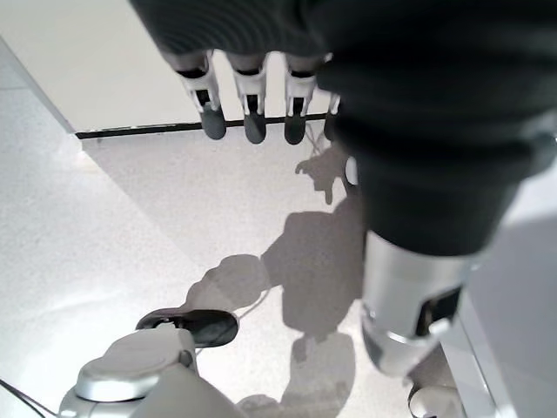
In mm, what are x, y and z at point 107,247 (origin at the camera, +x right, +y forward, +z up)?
(-336, 544, -35)

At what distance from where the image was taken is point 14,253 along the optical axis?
511mm

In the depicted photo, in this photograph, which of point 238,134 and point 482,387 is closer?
point 482,387

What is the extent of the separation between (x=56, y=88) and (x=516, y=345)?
837mm

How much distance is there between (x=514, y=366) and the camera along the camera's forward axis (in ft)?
1.264

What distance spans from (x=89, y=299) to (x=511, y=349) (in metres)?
0.698

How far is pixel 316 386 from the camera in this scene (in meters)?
0.538

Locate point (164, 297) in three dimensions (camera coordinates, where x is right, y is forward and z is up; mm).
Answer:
(-219, 537, -134)

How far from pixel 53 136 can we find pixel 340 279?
0.704 m

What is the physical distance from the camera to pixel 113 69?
47.0cm

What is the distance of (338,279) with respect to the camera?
61.8 cm

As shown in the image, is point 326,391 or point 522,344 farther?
point 326,391

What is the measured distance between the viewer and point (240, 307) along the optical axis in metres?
0.555

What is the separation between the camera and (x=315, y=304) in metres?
0.588

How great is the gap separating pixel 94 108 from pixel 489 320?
790mm

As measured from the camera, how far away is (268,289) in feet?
1.898

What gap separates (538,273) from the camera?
0.338 meters

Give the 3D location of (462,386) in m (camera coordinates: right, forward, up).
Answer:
(0.330, 0.479, -0.275)

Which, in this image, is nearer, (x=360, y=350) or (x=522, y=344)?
(x=522, y=344)

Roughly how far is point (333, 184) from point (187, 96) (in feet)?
1.280

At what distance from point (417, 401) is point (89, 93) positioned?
0.874 m
